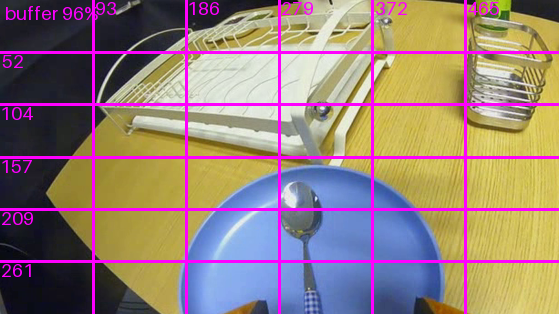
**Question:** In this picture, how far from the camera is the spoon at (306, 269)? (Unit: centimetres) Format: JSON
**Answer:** {"answer_cm": 19.7}

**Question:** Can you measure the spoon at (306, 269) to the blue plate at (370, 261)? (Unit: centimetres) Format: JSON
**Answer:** {"answer_cm": 4.6}

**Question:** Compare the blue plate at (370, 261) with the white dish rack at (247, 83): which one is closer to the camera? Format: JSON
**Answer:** {"answer": "blue plate"}

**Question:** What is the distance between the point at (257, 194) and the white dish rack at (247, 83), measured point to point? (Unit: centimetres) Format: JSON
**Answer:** {"answer_cm": 24.7}

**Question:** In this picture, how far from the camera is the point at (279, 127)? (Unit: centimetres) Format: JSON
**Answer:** {"answer_cm": 22.6}

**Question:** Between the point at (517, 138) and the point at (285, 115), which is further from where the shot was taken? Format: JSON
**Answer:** {"answer": "point at (285, 115)"}

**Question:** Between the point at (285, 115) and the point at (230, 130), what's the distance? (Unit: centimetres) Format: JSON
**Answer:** {"answer_cm": 6.5}

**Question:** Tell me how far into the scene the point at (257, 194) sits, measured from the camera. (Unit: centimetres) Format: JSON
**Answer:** {"answer_cm": 24.6}

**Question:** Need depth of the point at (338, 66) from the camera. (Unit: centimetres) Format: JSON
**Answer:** {"answer_cm": 25.3}

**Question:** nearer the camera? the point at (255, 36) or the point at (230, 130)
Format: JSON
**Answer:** {"answer": "point at (230, 130)"}

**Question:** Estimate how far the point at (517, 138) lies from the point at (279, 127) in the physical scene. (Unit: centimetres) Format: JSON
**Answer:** {"answer_cm": 22.0}

